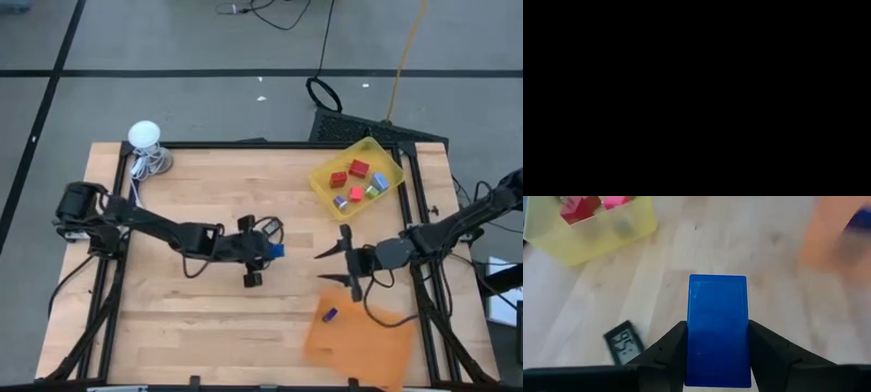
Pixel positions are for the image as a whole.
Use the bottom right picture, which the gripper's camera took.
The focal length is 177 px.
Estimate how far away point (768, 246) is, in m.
0.260
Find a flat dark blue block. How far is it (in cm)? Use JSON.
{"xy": [718, 326], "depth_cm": 9.9}
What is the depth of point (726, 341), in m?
0.096
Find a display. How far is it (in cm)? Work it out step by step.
Location: (624, 344)
Edge pixels: (610, 350), (638, 335)
Span in pixels = √((638 − 610)² + (350 − 335)²) = 32 px
Real span ≈ 3.5 cm
Distance = focal length × real span / span in pixels = 177 × 3.5 / 32 = 19.4 cm
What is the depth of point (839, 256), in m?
0.230
